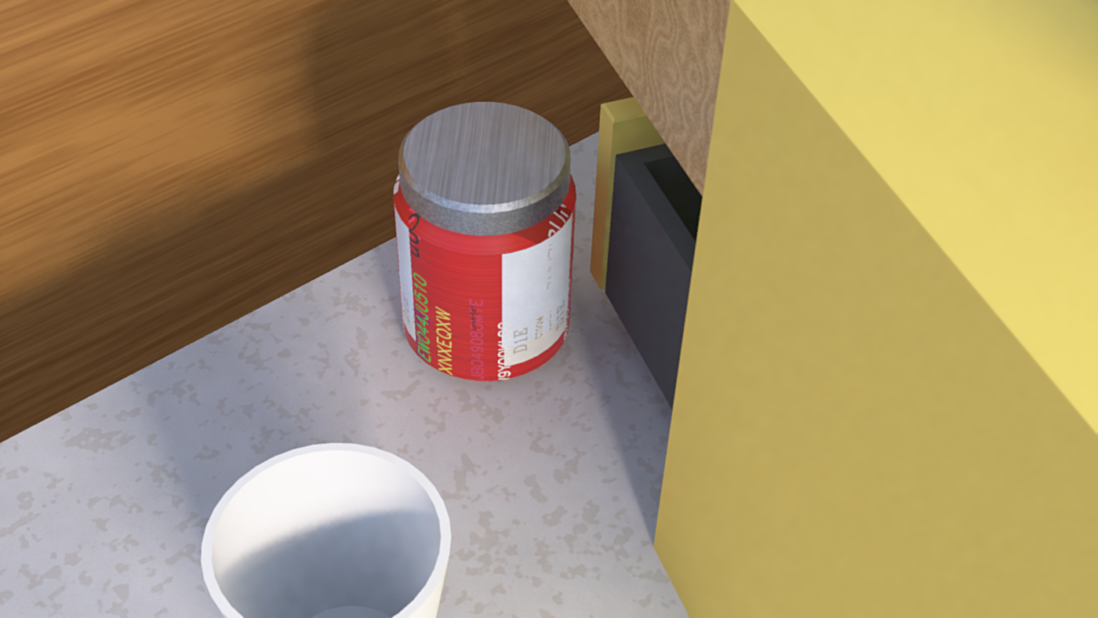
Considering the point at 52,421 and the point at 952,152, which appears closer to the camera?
the point at 952,152

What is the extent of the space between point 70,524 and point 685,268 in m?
0.244

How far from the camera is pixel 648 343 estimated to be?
21.10 inches

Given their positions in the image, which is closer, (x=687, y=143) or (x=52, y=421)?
(x=687, y=143)

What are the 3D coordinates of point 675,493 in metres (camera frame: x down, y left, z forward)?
(0.063, -0.043, 0.465)

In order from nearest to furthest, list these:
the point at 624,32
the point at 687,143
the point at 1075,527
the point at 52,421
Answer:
1. the point at 1075,527
2. the point at 687,143
3. the point at 624,32
4. the point at 52,421

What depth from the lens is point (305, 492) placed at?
0.442m

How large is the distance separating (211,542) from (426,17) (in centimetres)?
43.7

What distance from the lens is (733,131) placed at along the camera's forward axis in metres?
0.352

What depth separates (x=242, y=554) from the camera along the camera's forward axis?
0.431 meters

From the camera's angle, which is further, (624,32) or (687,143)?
(624,32)

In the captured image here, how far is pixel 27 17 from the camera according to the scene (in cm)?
61.1

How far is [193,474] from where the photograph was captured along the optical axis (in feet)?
1.710

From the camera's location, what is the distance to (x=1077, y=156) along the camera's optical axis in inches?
11.65

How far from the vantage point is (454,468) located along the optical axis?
527 mm

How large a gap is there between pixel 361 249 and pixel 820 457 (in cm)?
54.3

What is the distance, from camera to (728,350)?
0.391 m

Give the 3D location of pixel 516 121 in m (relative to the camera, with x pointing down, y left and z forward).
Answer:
(-0.072, 0.012, 0.523)

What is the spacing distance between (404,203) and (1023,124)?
0.868 feet

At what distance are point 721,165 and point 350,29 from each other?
424mm

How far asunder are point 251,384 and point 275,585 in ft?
0.398

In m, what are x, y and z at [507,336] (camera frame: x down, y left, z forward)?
(0.011, 0.016, 0.533)

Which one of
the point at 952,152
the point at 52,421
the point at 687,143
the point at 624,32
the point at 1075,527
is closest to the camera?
the point at 1075,527
